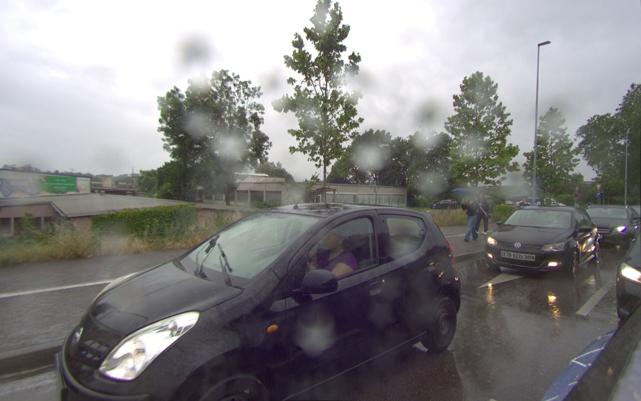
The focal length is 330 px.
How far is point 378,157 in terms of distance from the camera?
246ft

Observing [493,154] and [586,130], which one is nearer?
[493,154]

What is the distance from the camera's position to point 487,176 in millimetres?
21165

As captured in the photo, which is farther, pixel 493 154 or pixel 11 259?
pixel 493 154

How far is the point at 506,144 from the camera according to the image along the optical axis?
2031 cm

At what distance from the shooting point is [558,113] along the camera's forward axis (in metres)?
27.4

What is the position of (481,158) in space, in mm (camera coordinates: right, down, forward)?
(9842, -2168, 19730)

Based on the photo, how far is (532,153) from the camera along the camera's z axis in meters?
28.3

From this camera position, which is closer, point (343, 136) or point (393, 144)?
point (343, 136)

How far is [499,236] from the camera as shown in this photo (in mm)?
7214

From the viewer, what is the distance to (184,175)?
33.4 metres

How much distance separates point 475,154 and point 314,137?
38.4 ft

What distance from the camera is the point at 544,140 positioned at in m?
28.7

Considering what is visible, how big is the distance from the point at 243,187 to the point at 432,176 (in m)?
34.0

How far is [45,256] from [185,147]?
27405 millimetres

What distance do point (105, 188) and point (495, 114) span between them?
5414 cm

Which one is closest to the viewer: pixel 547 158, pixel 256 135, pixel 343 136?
pixel 343 136

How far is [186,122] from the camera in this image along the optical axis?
29.3 m

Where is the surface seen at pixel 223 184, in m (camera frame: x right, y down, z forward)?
(-9.10, -1.13, 32.49)

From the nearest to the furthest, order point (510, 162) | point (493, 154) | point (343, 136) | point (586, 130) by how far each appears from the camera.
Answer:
point (343, 136) → point (510, 162) → point (493, 154) → point (586, 130)

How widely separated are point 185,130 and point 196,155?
3.80m

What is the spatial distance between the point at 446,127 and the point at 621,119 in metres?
40.8

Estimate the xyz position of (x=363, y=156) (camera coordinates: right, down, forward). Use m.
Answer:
(10.81, -8.81, 76.09)
